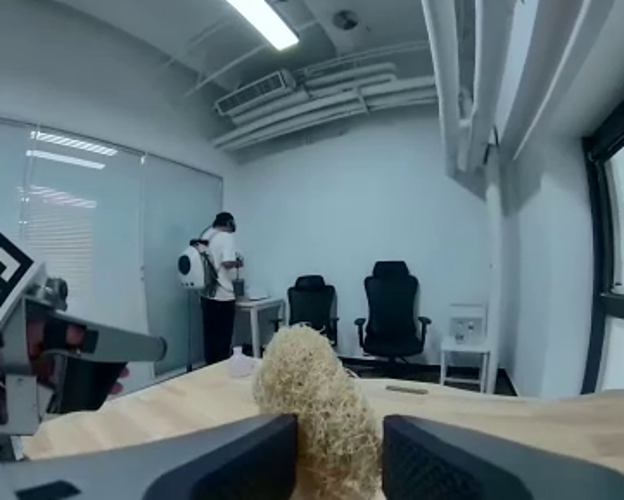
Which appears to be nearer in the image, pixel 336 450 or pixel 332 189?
pixel 336 450

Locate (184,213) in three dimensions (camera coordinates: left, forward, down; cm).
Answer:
(148.0, 292.3, -44.1)

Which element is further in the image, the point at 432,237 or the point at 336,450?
the point at 432,237

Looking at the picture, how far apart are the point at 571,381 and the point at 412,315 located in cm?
143.1

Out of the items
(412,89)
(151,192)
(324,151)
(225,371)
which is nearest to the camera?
(225,371)

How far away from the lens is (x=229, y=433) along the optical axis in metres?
0.079

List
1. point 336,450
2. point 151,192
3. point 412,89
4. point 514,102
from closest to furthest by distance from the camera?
point 336,450
point 514,102
point 412,89
point 151,192

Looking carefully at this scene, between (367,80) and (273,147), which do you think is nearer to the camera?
(367,80)

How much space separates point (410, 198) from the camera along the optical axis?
2503mm

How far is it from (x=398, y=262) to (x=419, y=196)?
697 millimetres

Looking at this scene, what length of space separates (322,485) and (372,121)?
3160mm

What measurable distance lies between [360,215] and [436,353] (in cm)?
161.8

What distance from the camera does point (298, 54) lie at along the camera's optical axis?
8.380ft

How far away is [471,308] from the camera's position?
1997 mm

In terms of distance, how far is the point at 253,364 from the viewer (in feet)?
2.736

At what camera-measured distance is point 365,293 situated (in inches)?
102.58

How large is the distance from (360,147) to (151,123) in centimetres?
224.2

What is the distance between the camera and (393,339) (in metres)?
2.120

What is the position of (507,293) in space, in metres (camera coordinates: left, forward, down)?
(-1.617, 1.782, 0.321)

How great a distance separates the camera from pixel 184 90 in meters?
2.796

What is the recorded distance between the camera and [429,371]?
2.196 m

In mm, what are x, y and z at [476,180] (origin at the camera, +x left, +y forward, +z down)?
(-1555, 2209, -711)

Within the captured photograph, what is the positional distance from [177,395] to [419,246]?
7.655ft
